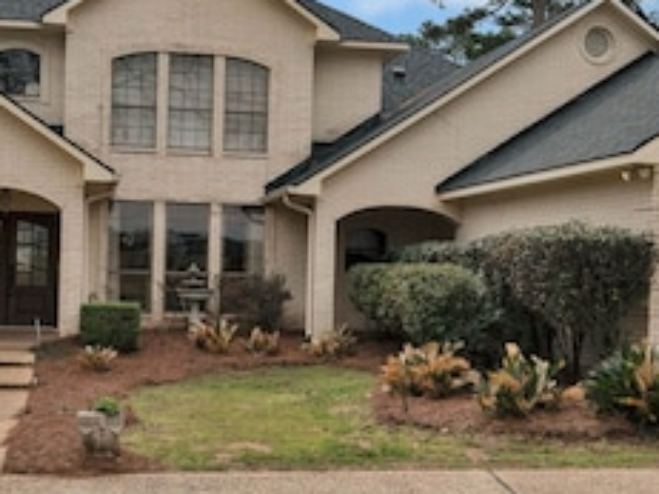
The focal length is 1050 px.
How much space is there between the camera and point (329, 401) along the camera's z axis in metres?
12.5

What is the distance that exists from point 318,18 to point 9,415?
35.6ft

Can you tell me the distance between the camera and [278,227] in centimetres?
2008

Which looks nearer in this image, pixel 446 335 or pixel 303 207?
pixel 446 335

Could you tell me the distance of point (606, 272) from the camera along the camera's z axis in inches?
478

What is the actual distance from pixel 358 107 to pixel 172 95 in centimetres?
390

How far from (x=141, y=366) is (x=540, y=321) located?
574 cm

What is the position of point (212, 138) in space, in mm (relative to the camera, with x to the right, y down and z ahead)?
(-2222, -2066, 19895)

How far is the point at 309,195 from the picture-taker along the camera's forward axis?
59.1ft

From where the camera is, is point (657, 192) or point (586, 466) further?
point (657, 192)

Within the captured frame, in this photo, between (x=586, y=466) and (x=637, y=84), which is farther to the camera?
(x=637, y=84)

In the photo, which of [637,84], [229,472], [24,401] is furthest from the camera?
[637,84]

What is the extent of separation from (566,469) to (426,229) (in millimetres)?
11858

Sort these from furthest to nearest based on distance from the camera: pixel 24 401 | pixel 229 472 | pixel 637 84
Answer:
1. pixel 637 84
2. pixel 24 401
3. pixel 229 472

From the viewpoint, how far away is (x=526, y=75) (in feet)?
63.5

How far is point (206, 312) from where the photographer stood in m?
19.3

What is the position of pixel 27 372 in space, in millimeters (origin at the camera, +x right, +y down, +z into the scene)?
(-4194, 1736, 14613)

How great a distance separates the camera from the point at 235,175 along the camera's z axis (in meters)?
19.9

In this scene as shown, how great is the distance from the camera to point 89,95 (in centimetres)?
1945

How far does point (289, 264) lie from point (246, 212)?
128 cm

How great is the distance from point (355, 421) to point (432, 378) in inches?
52.1

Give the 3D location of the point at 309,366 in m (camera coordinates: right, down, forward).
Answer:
(-0.30, 1.82, 15.99)

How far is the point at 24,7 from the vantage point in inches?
805
